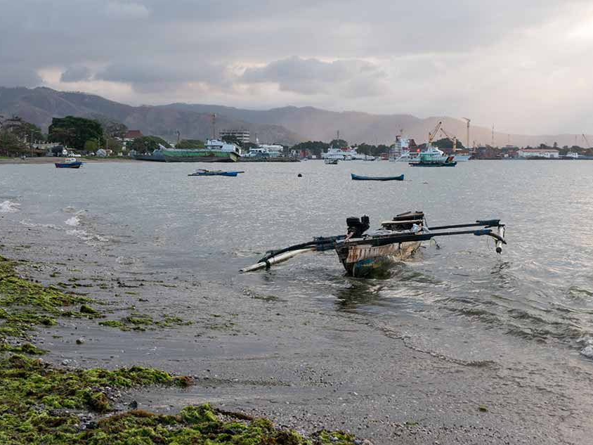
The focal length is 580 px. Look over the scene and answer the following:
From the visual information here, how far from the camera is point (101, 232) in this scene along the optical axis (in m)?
30.3

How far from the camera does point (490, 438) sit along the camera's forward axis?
733 centimetres

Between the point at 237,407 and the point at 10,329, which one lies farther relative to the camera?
the point at 10,329

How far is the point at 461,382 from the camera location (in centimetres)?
940

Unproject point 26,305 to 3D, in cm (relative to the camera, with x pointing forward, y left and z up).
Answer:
(1218, 565, -173)

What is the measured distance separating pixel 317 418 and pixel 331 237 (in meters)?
13.1

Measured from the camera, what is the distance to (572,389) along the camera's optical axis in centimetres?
935

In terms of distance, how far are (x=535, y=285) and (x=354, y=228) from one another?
20.2 ft

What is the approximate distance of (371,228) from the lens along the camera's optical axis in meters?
37.7

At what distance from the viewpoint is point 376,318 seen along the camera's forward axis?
14042 mm

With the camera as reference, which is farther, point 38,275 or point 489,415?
point 38,275

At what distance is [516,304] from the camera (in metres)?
15.7

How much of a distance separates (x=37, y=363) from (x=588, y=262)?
21.7 meters

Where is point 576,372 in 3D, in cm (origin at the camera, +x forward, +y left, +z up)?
(1031, -503, -269)

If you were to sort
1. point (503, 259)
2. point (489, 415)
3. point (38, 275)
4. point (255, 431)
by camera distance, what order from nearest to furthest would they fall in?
point (255, 431) → point (489, 415) → point (38, 275) → point (503, 259)

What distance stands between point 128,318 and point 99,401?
5039 mm

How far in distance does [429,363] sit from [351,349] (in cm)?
150

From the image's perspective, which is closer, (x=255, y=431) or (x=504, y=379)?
(x=255, y=431)

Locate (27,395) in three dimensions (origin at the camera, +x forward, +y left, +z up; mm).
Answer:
(7277, 3362, -2158)

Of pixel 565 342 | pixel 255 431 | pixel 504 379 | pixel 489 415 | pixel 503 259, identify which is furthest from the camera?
pixel 503 259

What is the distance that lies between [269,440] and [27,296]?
8546mm

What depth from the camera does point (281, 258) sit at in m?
19.1

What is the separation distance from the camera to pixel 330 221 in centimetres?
3838
